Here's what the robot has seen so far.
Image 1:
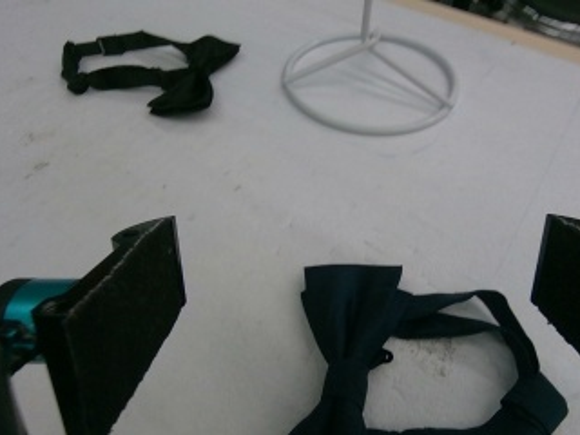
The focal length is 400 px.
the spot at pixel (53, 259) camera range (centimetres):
21.4
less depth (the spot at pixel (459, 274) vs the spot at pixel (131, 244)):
spot at pixel (131, 244)
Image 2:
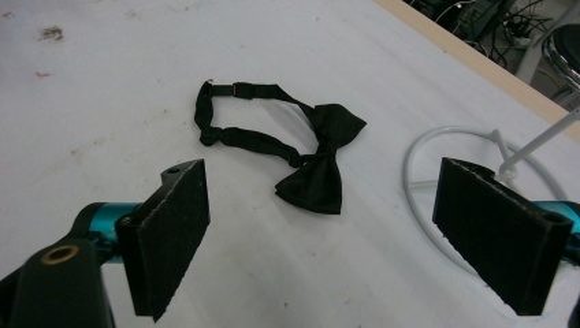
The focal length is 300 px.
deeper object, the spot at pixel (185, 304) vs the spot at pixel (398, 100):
spot at pixel (398, 100)
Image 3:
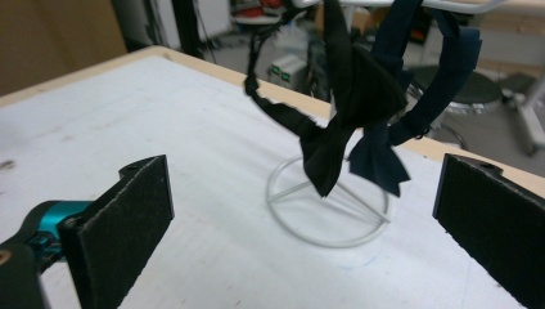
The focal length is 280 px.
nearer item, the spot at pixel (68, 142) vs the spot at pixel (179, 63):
spot at pixel (68, 142)
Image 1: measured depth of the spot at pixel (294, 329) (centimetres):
18.5
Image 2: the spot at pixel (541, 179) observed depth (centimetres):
24.7
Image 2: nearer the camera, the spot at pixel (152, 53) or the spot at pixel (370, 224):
spot at pixel (370, 224)
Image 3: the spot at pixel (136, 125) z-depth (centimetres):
41.9
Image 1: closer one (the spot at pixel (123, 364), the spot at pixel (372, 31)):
spot at pixel (123, 364)
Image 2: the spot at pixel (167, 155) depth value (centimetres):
21.9
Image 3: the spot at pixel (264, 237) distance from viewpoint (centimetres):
27.2
